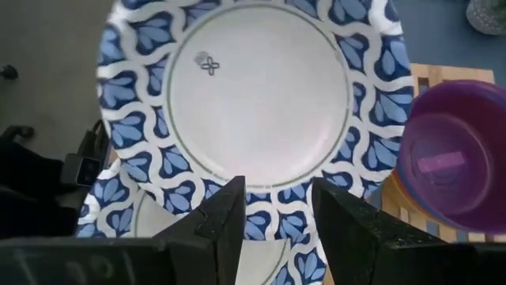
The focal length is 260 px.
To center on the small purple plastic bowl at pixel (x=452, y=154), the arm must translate right.
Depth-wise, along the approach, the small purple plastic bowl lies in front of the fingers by 4 in.
